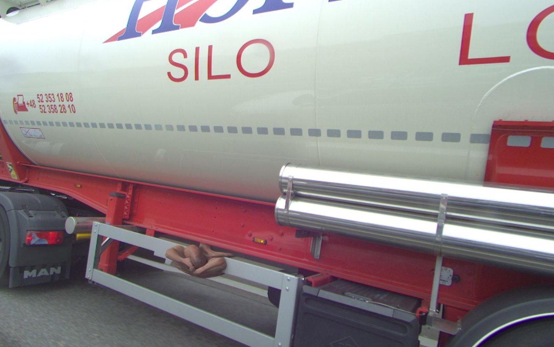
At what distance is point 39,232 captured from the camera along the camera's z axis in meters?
3.41

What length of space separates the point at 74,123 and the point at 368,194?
304 centimetres

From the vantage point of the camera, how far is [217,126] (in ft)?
8.71

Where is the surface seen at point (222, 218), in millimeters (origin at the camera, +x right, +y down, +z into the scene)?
(-474, 381, 3051)

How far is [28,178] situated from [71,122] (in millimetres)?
1681

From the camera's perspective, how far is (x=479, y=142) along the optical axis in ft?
6.44

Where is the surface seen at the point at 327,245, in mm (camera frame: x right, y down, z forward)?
(369, 508, 2578)

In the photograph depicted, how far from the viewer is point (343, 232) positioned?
254cm

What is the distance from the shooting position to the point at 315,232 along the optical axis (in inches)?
103

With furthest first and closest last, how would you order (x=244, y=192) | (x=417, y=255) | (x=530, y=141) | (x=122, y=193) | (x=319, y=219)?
1. (x=122, y=193)
2. (x=244, y=192)
3. (x=319, y=219)
4. (x=417, y=255)
5. (x=530, y=141)

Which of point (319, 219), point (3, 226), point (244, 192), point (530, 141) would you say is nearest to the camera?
point (530, 141)

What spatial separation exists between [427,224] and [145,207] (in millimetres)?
2858

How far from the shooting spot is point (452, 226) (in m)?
3.45

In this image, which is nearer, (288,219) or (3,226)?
(288,219)

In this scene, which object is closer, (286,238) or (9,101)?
(286,238)

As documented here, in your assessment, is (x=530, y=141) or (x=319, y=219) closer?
(x=530, y=141)

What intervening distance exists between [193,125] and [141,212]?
1.28 m

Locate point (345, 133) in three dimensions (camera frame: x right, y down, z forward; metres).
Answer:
(0.41, -0.23, 2.16)

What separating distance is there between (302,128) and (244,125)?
0.43m

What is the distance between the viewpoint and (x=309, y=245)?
8.72 feet

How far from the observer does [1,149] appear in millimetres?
5860

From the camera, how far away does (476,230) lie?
3388 mm

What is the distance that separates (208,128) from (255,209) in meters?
0.74
